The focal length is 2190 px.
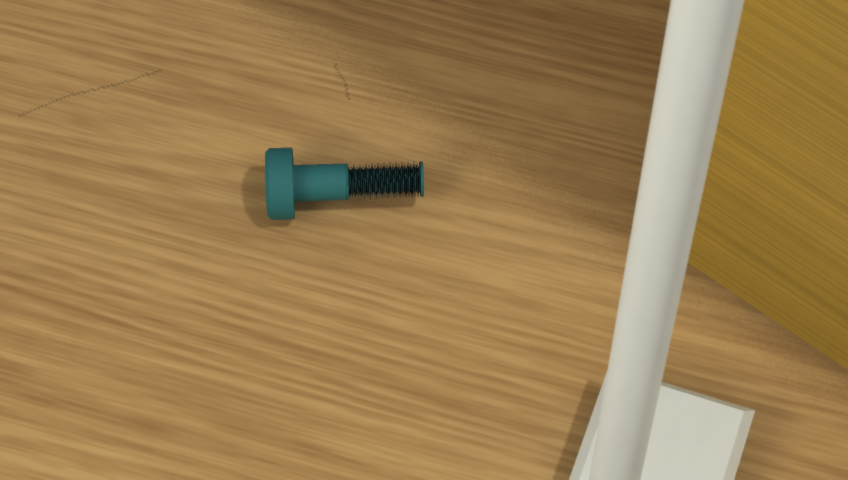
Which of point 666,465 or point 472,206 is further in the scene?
point 472,206

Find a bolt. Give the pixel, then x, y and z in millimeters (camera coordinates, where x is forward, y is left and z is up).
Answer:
(330, 182), at (457, 20, 12)

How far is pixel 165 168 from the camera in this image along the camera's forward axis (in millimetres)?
471

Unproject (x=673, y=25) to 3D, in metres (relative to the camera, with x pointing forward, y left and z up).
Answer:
(0.211, -0.024, 0.021)

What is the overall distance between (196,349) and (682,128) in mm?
239

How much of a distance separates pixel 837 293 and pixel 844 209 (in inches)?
1.04

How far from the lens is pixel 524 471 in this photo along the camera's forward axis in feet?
1.42

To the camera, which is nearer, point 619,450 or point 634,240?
point 634,240

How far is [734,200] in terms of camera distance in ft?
1.41

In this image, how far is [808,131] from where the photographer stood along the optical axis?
399 mm

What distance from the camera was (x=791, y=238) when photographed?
1.400 ft

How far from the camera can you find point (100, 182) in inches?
18.47

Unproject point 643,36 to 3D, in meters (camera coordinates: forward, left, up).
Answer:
(0.492, -0.049, 0.046)

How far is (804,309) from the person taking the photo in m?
0.44

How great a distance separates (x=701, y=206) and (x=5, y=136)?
0.498 ft

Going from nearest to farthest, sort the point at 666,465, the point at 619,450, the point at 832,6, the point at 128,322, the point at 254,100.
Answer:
the point at 619,450, the point at 832,6, the point at 666,465, the point at 128,322, the point at 254,100

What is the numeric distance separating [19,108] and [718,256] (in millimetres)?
155

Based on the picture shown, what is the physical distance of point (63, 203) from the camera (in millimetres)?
466
